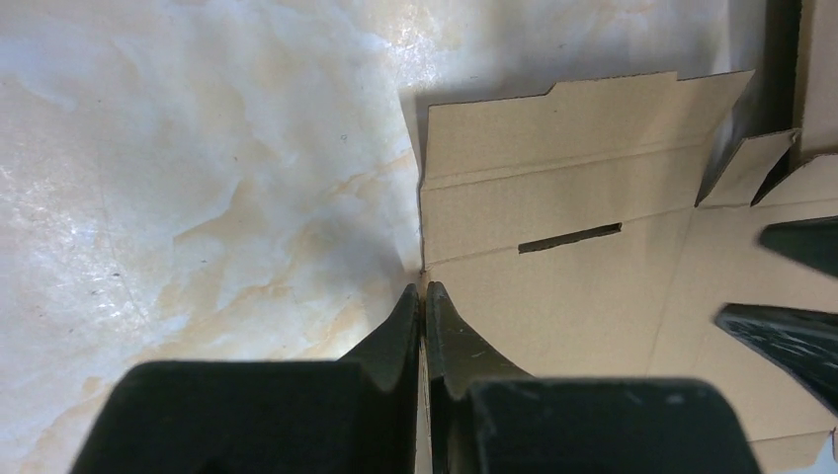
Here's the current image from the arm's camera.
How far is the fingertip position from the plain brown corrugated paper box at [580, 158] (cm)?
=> 8.1
